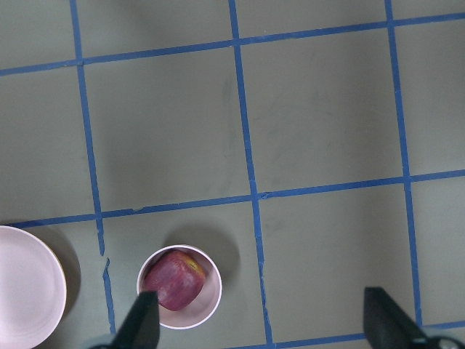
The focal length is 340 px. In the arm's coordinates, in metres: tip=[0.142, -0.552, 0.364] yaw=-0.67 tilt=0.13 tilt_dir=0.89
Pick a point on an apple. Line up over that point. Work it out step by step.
Apple: at (176, 276)
Spot straight below the gripper: (244, 218)
Error right in the image ~ -0.098 m
Error up in the image ~ -0.074 m
Image right, in the arm's axes = (cos(yaw), sin(yaw)) = (cos(-0.67), sin(-0.67)) = (0.784, -0.621)
Image up, in the arm's axes = (-sin(yaw), cos(yaw)) = (0.621, 0.784)
Move = error right * image right + error up * image up = -0.098 * (0.784, -0.621) + (-0.074) * (0.621, 0.784) = (-0.123, 0.003) m
Goal = tip + move = (0.142, -0.552) + (-0.123, 0.003) = (0.019, -0.549) m
Length of the move = sqrt((-0.123)**2 + 0.003**2) = 0.123 m
Lined up before moving (within 0.02 m)? 0.123 >= 0.02, so no
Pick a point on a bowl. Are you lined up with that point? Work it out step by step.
Bowl: at (187, 318)
Spot straight below the gripper: (244, 218)
Error right in the image ~ -0.088 m
Error up in the image ~ -0.144 m
Image right, in the arm's axes = (cos(yaw), sin(yaw)) = (cos(-0.67), sin(-0.67)) = (0.784, -0.621)
Image up, in the arm's axes = (-sin(yaw), cos(yaw)) = (0.621, 0.784)
Move = error right * image right + error up * image up = -0.088 * (0.784, -0.621) + (-0.144) * (0.621, 0.784) = (-0.158, -0.058) m
Goal = tip + move = (0.142, -0.552) + (-0.158, -0.058) = (-0.016, -0.610) m
Length of the move = sqrt((-0.158)**2 + (-0.058)**2) = 0.168 m
Lined up (within 0.02 m)? 0.168 >= 0.02, so no
